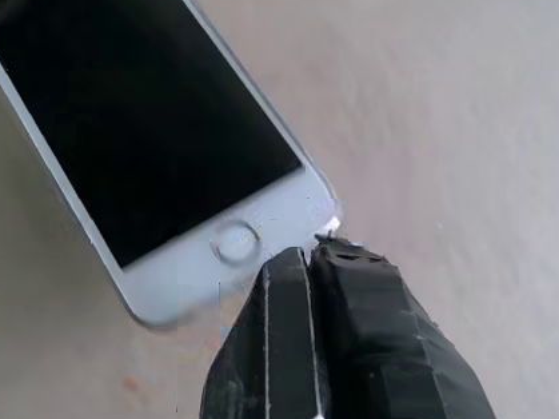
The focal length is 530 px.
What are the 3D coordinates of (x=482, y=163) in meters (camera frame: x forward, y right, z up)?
(0.153, 0.058, 0.013)

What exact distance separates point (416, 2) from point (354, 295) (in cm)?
12.4

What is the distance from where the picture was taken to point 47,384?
113 mm

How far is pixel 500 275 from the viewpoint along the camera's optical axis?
0.474 ft

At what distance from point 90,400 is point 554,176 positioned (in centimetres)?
13.9

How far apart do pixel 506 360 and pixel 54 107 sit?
13.1cm

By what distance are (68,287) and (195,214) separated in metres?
0.033

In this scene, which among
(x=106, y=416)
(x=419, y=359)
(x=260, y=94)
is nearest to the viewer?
(x=419, y=359)

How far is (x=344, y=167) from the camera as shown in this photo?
0.466ft

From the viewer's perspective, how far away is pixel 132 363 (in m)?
0.117

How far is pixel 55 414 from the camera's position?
112 millimetres

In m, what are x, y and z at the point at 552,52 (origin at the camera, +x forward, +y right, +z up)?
(0.169, 0.086, 0.049)

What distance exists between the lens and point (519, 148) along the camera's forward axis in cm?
15.7

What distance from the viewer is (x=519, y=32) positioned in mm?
169

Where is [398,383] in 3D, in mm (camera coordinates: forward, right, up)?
(60, 14, -20)

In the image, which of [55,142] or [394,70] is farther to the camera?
[394,70]

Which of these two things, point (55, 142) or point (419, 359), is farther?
point (55, 142)

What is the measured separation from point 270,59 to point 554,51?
9.3 cm

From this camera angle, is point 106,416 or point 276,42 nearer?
point 106,416

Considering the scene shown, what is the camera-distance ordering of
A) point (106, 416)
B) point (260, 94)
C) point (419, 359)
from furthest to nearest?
point (260, 94)
point (106, 416)
point (419, 359)

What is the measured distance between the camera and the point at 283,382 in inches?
2.39

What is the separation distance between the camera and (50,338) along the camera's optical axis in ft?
0.376
